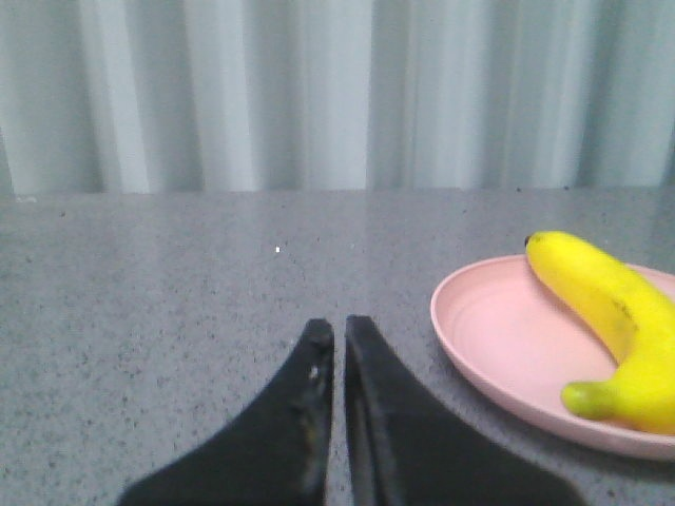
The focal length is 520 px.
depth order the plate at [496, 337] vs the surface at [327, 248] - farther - the surface at [327, 248]
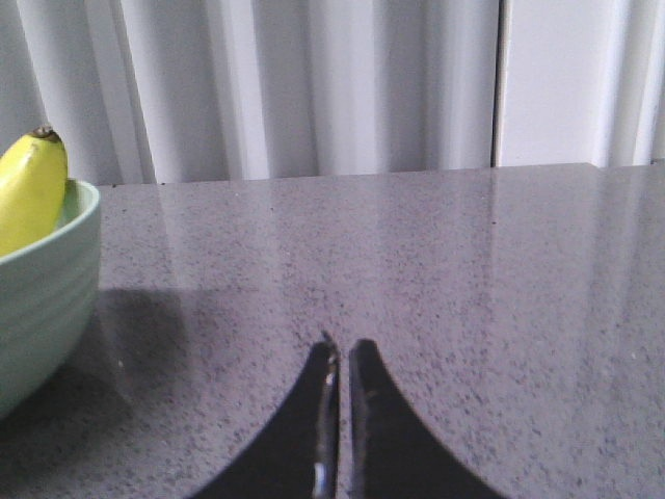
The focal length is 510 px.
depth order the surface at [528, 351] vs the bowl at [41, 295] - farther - the surface at [528, 351]
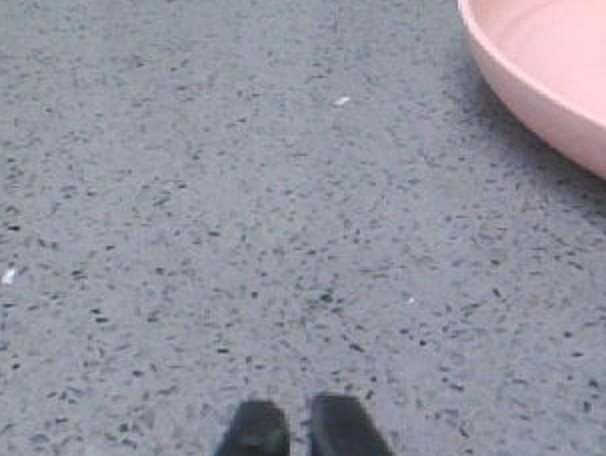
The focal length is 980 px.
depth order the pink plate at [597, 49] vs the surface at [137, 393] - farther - the pink plate at [597, 49]
